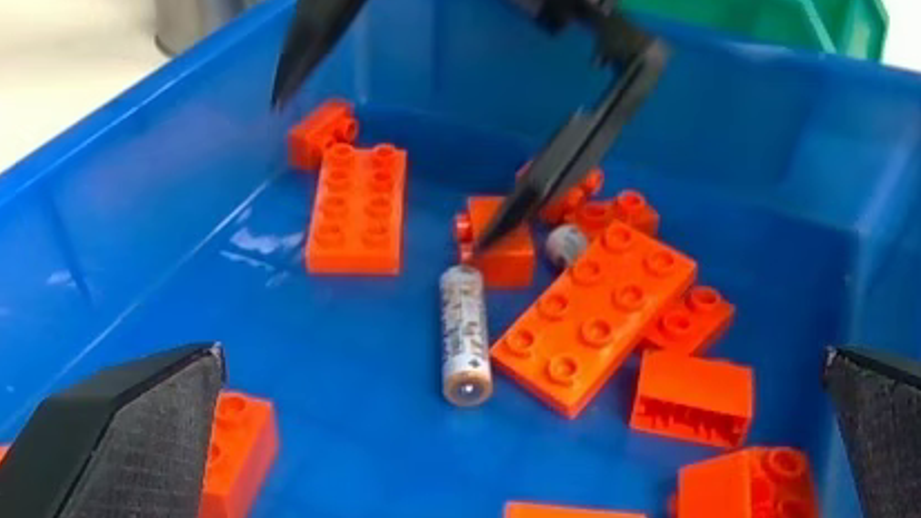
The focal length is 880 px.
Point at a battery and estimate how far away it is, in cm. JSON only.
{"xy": [460, 282], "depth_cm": 26.8}
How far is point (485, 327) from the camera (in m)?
0.26
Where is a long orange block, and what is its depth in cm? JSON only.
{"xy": [565, 347], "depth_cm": 24.9}
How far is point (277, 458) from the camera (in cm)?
23.1
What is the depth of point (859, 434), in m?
0.09
